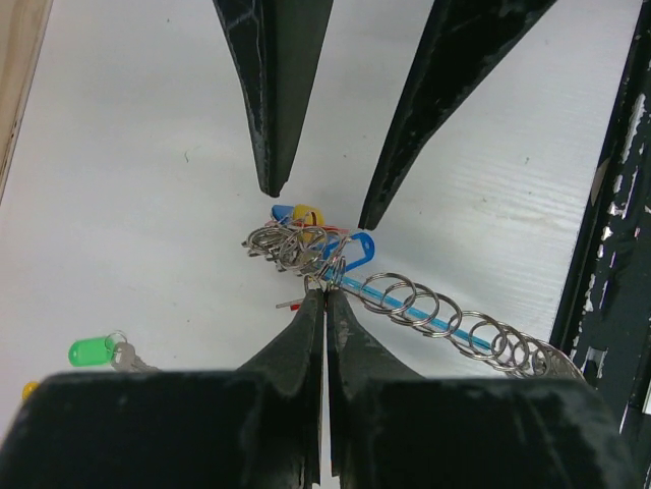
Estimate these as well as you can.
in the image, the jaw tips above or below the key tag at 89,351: above
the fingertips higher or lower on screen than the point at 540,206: lower
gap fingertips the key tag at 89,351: 291 millimetres
